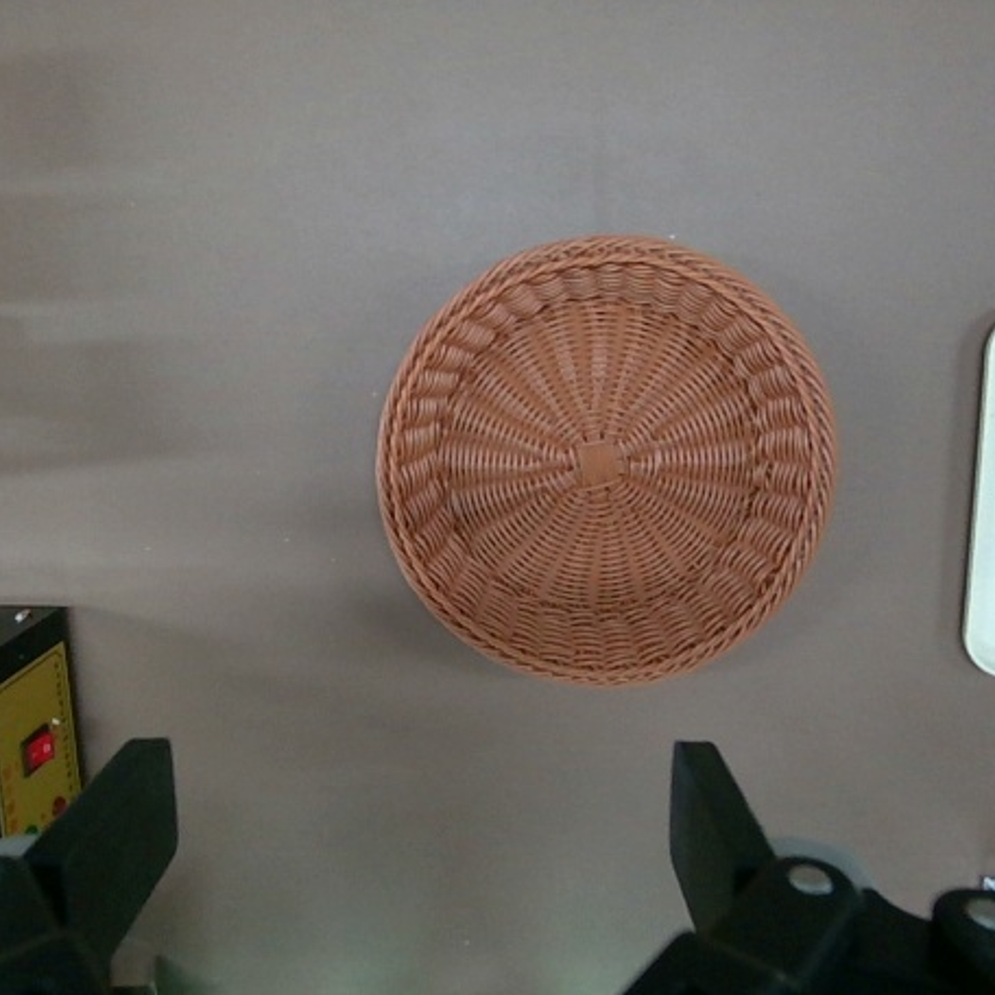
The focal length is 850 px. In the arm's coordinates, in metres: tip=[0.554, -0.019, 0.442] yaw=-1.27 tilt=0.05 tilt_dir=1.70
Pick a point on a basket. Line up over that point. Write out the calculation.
Basket: at (609, 433)
Spot straight below the gripper: (503, 460)
Offset right in the image ≈ 0.074 m
Offset up in the image ≈ 0.018 m
Image right, in the arm's axes = (cos(yaw), sin(yaw)) = (cos(-1.27), sin(-1.27)) = (0.296, -0.955)
Image up, in the arm's axes = (-sin(yaw), cos(yaw)) = (0.955, 0.296)
Move = offset right × image right + offset up × image up = 0.074 × (0.296, -0.955) + 0.018 × (0.955, 0.296) = (0.039, -0.065) m
Goal = tip + move = (0.554, -0.019) + (0.039, -0.065) = (0.593, -0.084) m
Distance to move = √(0.039² + (-0.065)²) = 0.076 m
Lined up to begin with (within 0.02 m)? 0.076 ≥ 0.02, so no
